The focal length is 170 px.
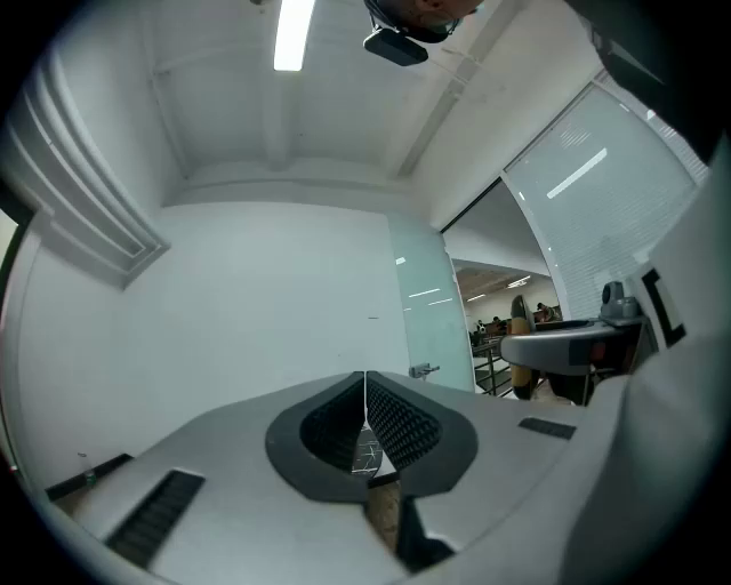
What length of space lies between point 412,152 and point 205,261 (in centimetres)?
291.9

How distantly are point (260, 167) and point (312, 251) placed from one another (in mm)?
1422

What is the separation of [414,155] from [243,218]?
247.5 centimetres

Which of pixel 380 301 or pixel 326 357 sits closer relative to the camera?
pixel 326 357

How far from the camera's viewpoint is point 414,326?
1465mm

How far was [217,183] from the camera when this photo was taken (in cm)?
141.3

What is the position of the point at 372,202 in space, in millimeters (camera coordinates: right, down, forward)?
(110, -1097, 2025)

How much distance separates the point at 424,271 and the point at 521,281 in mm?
6674

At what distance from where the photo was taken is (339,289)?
136.8cm

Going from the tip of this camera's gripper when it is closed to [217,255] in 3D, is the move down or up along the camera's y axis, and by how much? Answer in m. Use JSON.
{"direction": "up", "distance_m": 0.335}

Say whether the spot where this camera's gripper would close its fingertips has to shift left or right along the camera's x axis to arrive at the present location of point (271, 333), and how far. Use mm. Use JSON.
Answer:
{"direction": "left", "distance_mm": 668}

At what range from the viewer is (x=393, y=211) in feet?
6.290

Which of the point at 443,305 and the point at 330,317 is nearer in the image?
the point at 330,317

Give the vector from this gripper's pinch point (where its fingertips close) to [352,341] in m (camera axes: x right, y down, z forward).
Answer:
(-0.098, 0.335, 1.166)

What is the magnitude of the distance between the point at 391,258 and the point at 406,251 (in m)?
0.204

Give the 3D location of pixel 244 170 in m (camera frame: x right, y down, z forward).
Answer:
(-1.403, -1.407, 1.546)

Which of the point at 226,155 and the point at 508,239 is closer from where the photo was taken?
the point at 226,155

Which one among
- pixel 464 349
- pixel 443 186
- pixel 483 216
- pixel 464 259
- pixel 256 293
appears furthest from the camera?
pixel 483 216

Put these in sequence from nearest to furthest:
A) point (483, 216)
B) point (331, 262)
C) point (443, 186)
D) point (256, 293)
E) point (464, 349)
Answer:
point (256, 293)
point (331, 262)
point (464, 349)
point (443, 186)
point (483, 216)

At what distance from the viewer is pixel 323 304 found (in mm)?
1294

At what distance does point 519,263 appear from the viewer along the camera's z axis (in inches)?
107.79

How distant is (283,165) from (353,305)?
190.7cm

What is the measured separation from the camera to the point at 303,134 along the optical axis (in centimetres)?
155.7

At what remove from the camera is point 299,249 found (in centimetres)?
136.3

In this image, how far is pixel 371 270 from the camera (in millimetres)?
1507

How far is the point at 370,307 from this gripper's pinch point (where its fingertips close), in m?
1.293

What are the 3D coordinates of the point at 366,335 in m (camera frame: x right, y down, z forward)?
(0.015, 0.355, 1.319)
